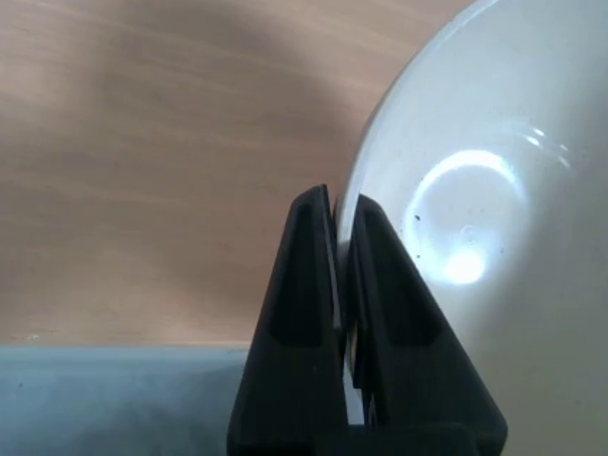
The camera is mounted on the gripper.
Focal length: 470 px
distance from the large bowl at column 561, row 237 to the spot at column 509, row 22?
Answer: 0.083 meters
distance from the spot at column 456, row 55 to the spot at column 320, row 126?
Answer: 0.160 meters
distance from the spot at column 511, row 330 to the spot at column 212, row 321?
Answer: 0.129 meters
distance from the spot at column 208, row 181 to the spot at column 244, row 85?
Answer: 0.069 meters
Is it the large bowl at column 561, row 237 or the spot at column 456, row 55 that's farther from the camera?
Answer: the large bowl at column 561, row 237
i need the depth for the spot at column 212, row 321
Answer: 0.221 meters
